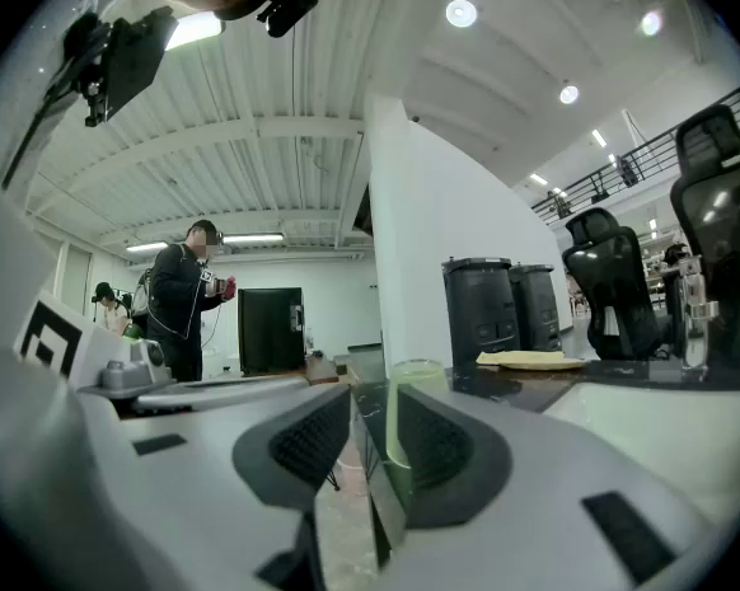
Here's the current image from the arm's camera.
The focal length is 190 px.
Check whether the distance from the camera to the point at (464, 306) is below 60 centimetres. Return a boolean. False
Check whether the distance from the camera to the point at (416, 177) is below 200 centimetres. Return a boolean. True
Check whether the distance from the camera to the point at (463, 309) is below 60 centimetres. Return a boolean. False
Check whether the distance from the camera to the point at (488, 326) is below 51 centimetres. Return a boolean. False
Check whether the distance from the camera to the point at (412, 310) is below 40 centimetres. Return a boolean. False
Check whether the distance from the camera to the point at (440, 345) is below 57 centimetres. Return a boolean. False
